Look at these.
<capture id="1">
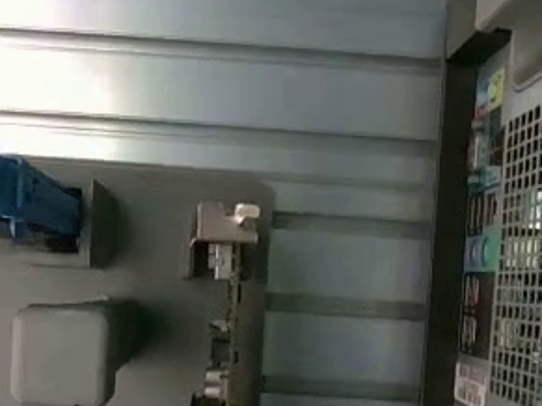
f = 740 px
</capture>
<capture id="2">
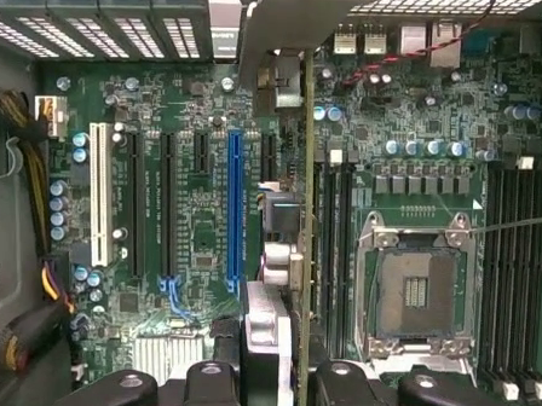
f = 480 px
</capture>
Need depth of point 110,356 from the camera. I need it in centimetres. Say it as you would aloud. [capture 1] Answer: Twenty-one centimetres
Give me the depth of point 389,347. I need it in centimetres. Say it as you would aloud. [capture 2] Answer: Thirty-one centimetres
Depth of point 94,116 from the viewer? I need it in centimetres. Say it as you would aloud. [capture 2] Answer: Twenty-eight centimetres
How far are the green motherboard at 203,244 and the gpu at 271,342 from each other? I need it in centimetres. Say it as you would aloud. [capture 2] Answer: Eighteen centimetres
